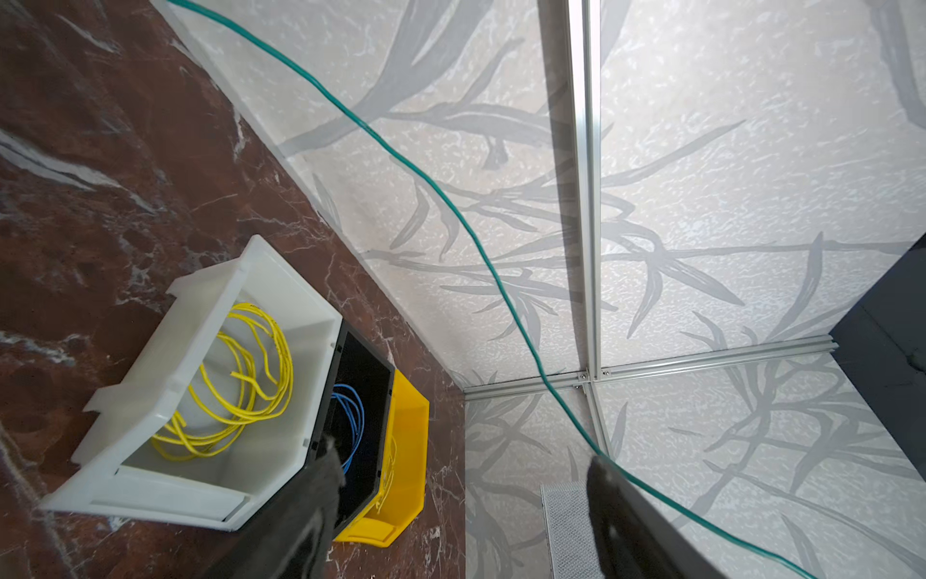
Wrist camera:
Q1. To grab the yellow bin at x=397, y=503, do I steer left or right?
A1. Left, I think.

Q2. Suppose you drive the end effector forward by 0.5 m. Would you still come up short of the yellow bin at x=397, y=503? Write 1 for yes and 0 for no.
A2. 0

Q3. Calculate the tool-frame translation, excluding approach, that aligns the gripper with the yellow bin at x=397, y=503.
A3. It's 0.086 m to the left and 0.367 m down.

